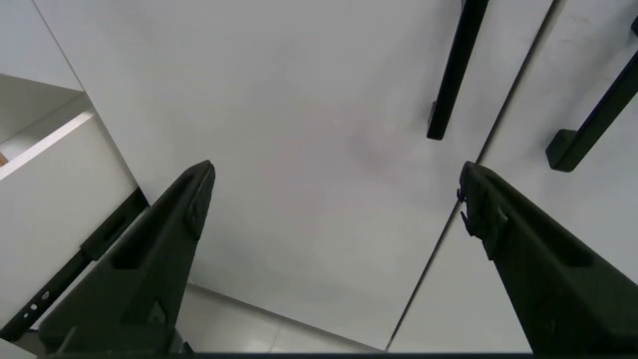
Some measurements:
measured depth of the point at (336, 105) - 225 mm
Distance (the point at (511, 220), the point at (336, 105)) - 154 mm
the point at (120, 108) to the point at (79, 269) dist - 243 mm
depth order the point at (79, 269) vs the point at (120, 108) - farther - the point at (79, 269)
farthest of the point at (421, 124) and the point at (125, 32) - the point at (125, 32)
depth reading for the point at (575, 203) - 234 mm
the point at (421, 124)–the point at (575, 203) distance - 134 mm
